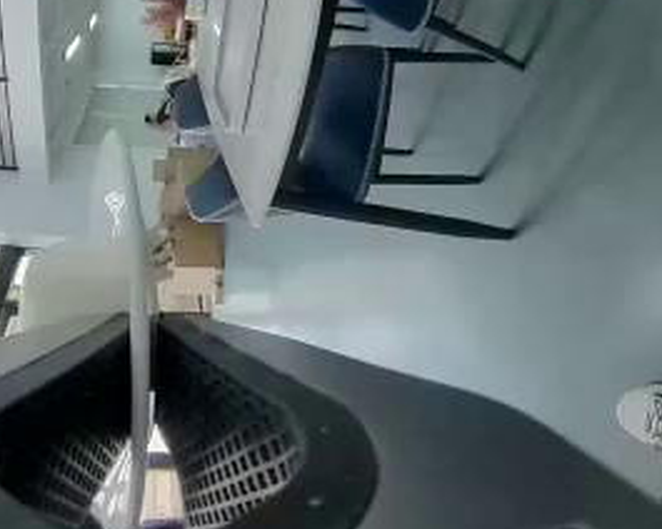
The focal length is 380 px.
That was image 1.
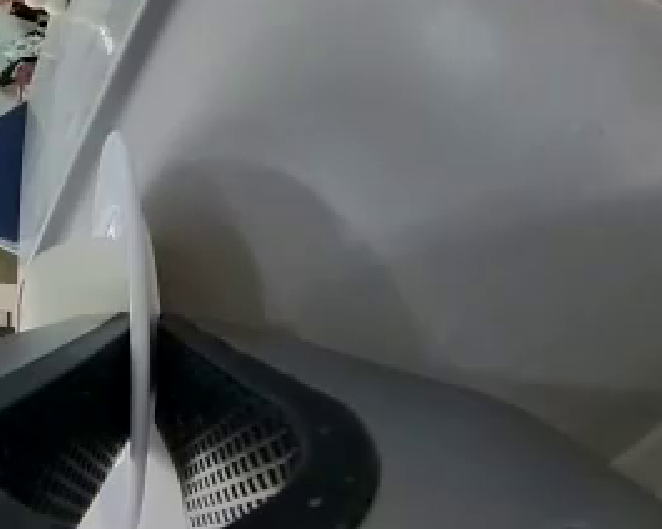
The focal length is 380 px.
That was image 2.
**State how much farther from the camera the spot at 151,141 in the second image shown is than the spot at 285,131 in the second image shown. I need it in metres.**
The spot at 151,141 in the second image shown is farther by 0.06 metres.

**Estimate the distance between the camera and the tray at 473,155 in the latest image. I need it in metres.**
0.10 metres or so.

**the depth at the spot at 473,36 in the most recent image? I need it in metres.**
Depth: 0.09 metres.

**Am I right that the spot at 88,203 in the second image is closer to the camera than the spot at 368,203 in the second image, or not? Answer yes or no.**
no

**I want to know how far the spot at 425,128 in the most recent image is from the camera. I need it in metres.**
It's 0.10 metres away.

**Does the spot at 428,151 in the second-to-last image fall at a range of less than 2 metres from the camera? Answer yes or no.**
yes

